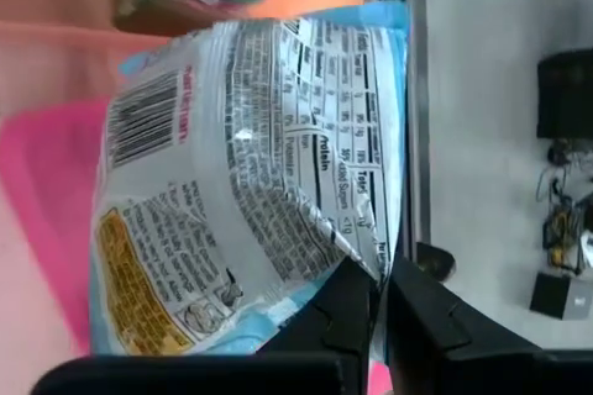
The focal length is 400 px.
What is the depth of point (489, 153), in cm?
223.9
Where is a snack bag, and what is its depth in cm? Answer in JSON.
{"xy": [250, 193], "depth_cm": 9.6}
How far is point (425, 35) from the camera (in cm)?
173.3
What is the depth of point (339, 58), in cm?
10.8
